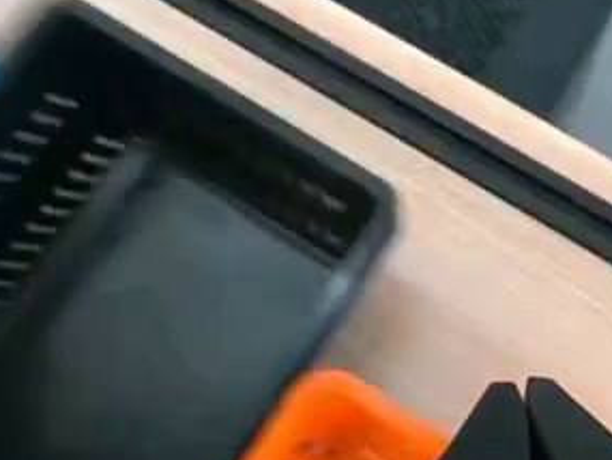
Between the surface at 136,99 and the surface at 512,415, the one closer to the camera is the surface at 512,415.
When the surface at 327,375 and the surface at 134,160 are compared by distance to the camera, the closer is the surface at 327,375.
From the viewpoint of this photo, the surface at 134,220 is 24.9cm away.
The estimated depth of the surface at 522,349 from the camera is 23.4cm.
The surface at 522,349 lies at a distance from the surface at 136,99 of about 14.8cm.
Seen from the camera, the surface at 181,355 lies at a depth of 23.3cm.
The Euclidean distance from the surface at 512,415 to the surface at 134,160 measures 18.5cm.
